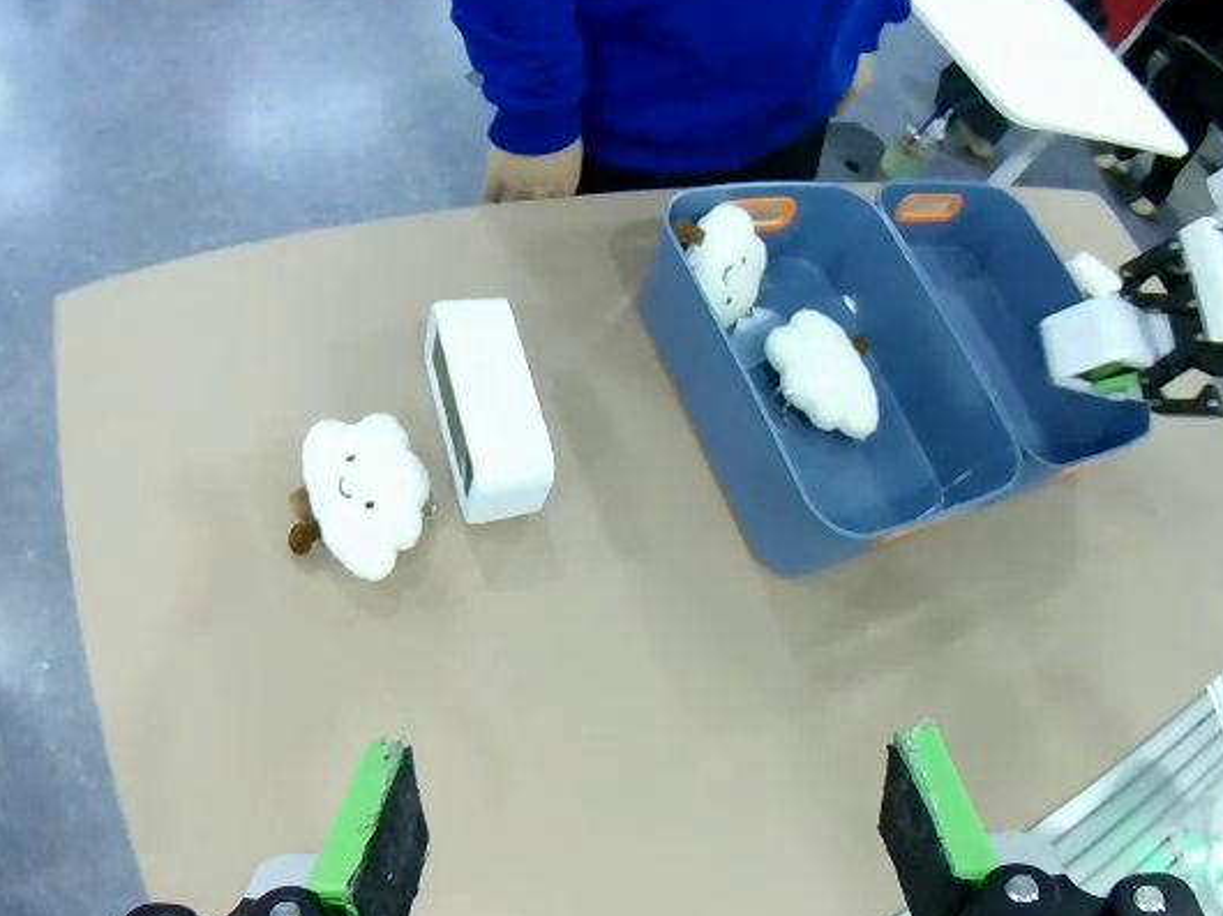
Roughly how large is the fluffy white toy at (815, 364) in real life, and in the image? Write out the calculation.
Physical size ≈ 10.0 cm
Edge pixels: (792, 317), (852, 437)
Size in pixels = √((852 - 792)² + (437 - 317)²) = 134 px
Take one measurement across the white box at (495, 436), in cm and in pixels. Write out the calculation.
Physical size ≈ 13.6 cm
Edge pixels: (464, 301), (514, 514)
Size in pixels = √((514 - 464)² + (514 - 301)²) = 219 px
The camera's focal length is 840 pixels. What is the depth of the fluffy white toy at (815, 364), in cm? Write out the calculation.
Distance from the camera = focal length · physical size / size in pixels = 840 · 10.0 / 134 = 62.7 cm
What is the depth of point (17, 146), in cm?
140.9
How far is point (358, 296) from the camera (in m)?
0.55
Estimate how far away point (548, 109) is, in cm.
62.7
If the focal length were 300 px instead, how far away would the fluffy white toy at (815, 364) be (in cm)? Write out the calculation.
Distance from the camera = focal length · physical size / size in pixels = 300 · 10.0 / 134 = 22.4 cm
